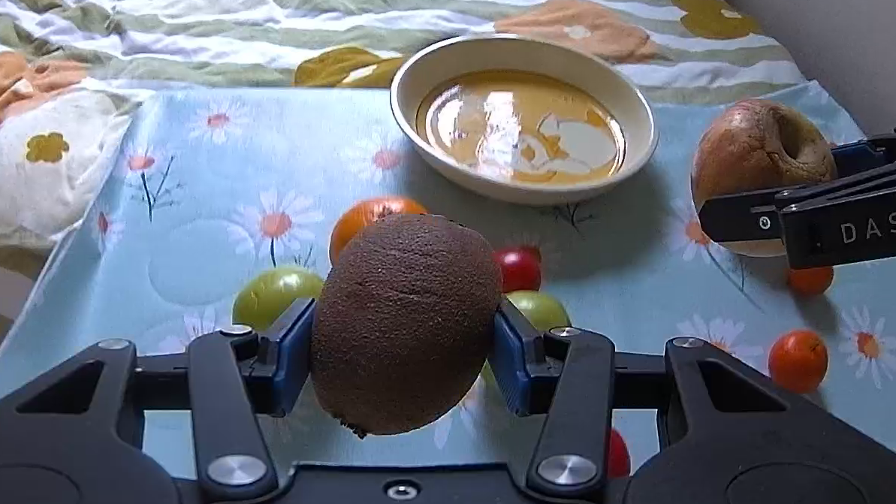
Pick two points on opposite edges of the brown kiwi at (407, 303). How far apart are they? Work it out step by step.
Actual span ≈ 5.7 cm
Endpoints: (382, 433), (425, 215)
Span in pixels = √((425 − 382)² + (433 − 215)²) = 222 px
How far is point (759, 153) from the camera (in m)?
0.195
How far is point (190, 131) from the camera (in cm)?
43.0
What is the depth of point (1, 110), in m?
0.765
